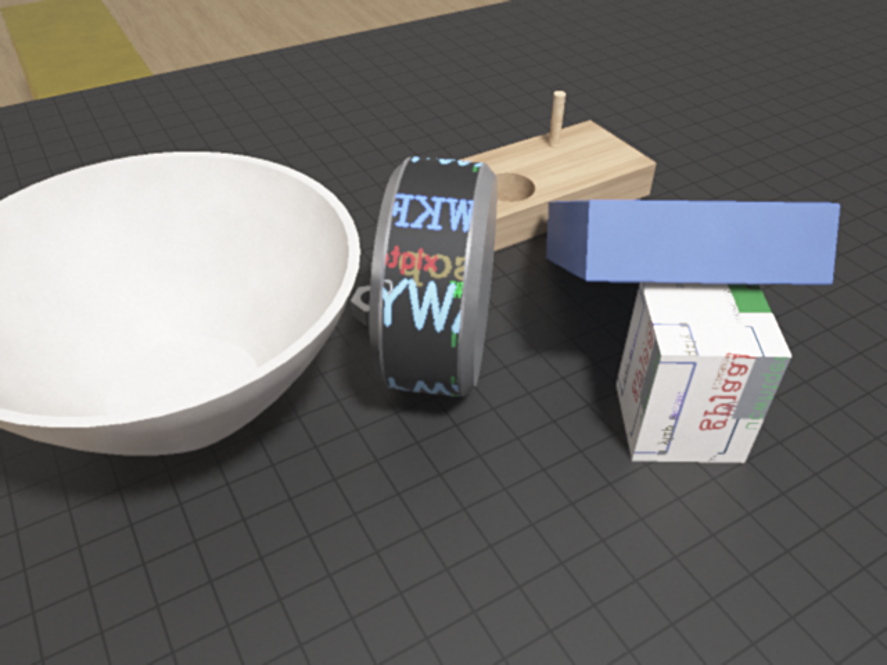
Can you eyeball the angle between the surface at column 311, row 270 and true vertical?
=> 32 deg
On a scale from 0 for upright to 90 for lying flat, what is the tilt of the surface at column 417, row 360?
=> 2 deg
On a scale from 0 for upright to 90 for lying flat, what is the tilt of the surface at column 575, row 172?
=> 90 deg
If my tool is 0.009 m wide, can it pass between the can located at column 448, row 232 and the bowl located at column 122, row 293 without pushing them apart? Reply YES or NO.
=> NO
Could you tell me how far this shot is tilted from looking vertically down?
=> 47 deg
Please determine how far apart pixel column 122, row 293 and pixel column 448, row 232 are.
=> 0.143 m
